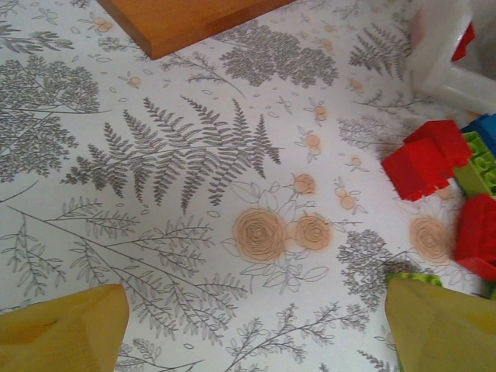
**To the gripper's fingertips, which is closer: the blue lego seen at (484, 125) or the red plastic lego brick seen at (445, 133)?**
the red plastic lego brick

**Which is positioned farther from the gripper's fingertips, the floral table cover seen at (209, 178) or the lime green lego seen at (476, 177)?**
the lime green lego

